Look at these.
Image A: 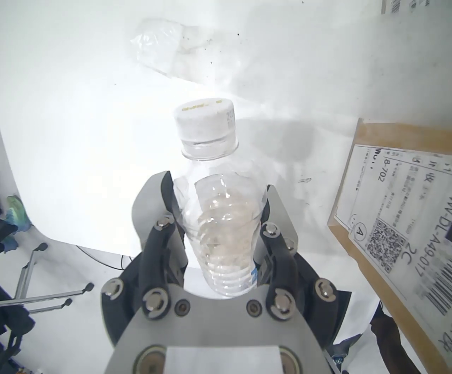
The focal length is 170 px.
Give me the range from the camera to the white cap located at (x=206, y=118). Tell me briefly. 7.9 centimetres or so.
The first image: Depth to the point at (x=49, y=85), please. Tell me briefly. Its depth is about 18.4 centimetres.
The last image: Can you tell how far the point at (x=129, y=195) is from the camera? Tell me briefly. I'd say 22.1 centimetres.
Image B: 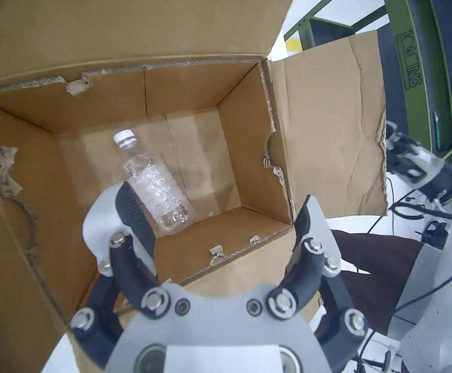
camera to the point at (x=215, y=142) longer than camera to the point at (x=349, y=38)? Yep
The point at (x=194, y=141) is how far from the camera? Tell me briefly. It's roughly 34.1 centimetres from the lens.
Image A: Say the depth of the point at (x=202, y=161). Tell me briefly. It's about 9.3 centimetres away.
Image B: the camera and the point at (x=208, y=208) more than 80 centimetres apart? Nope
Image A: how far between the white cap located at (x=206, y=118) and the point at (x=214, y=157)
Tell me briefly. Somewhere around 2.0 centimetres.
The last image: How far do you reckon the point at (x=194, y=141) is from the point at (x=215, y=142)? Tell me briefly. 4.4 centimetres or so.
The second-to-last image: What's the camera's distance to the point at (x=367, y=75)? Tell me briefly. The point at (x=367, y=75) sits about 13.6 centimetres away.
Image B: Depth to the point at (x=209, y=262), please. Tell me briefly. Maybe 20.9 centimetres.
